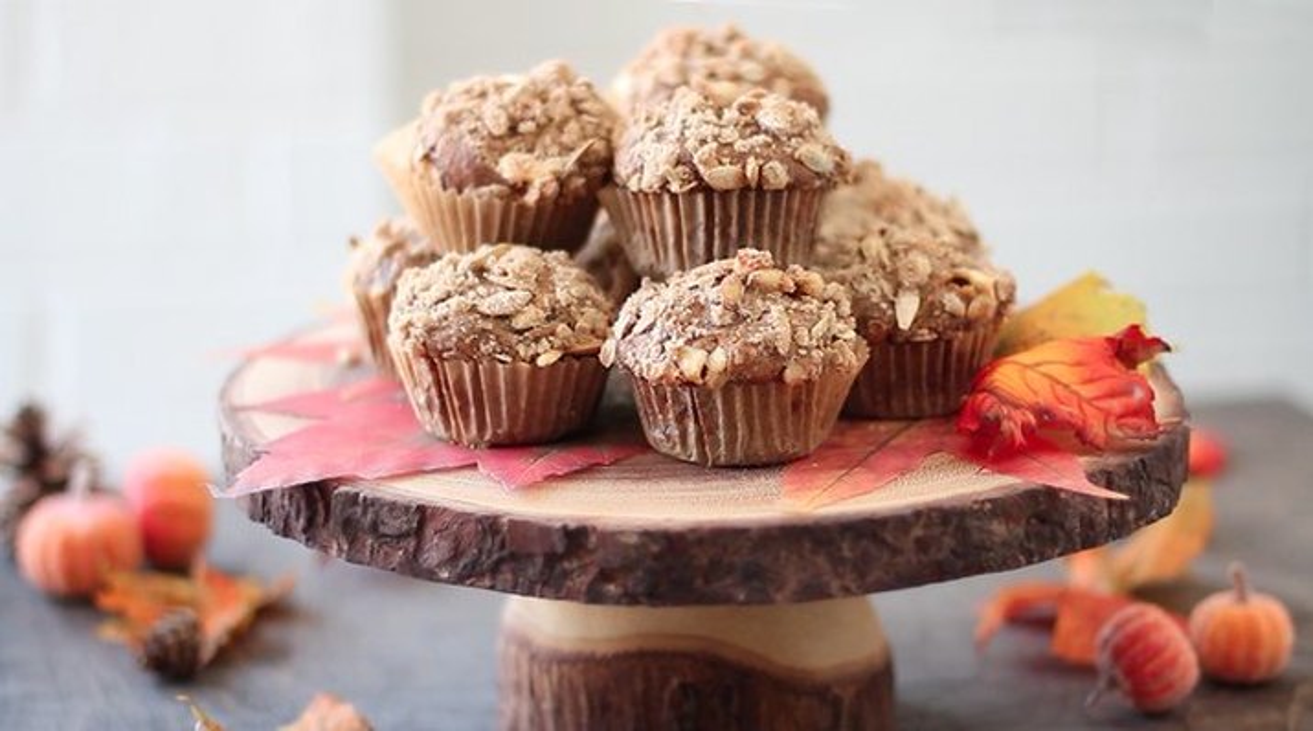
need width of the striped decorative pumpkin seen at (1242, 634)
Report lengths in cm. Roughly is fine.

3cm

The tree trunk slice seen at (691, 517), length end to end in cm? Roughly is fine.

24cm

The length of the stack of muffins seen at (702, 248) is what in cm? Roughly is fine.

19cm

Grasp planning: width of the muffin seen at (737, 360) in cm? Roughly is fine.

7cm

